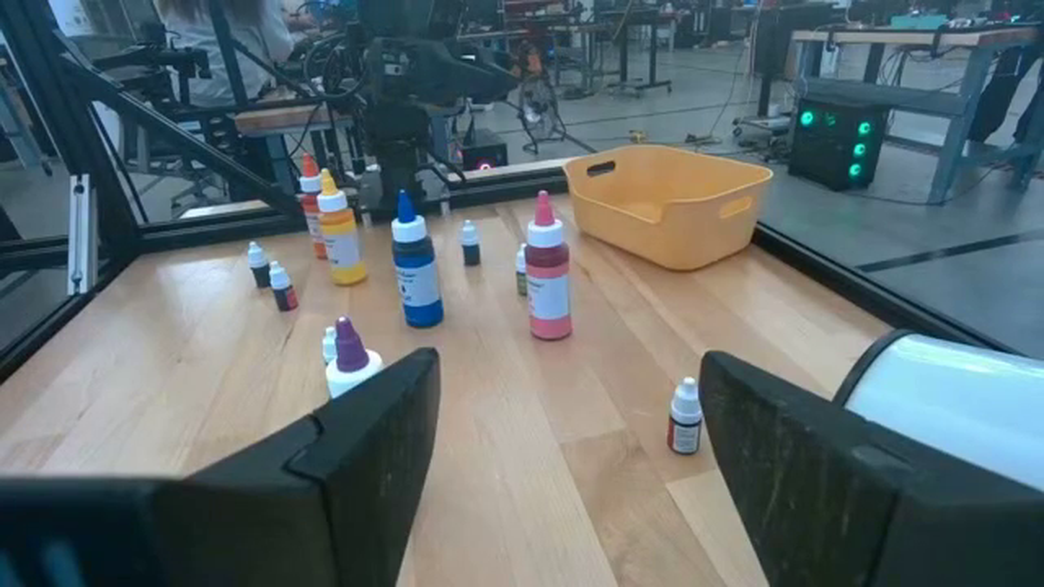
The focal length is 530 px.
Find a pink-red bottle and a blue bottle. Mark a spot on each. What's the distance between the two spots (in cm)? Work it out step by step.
Pink-red bottle: at (548, 273), depth ≈ 40.0 cm
Blue bottle: at (415, 266), depth ≈ 43.1 cm
Difference across the image ≈ 10.7 cm
Depth difference = 43.1 - 40.0 = 3.1 cm
Distance = √(difference across the image² + depth difference²) = √(10.7² + 3.1²) = 11.1 cm
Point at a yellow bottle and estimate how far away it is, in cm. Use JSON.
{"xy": [336, 233], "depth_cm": 51.6}
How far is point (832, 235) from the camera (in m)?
2.436
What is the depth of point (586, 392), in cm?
36.3
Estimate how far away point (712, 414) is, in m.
0.100
